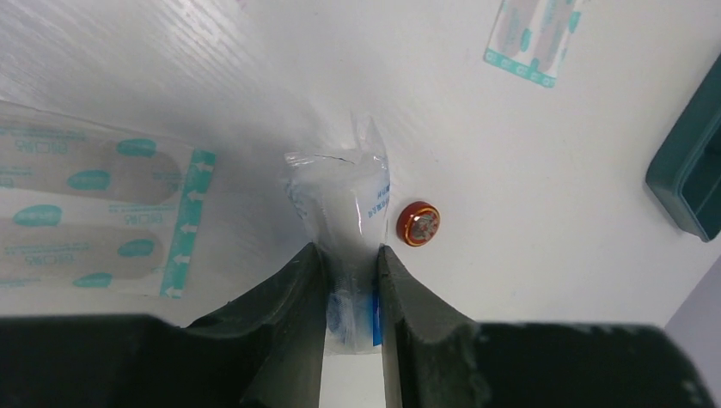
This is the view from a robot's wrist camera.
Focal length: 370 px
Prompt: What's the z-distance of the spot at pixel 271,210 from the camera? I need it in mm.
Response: 168 millimeters

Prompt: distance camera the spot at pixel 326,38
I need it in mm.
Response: 151 millimeters

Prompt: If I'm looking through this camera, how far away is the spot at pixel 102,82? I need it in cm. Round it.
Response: 12 centimeters

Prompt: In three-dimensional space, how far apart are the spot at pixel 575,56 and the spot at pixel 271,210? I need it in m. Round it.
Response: 0.21 meters

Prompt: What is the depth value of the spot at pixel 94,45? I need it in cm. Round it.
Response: 12 centimeters

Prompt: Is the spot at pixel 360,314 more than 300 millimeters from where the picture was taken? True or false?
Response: False

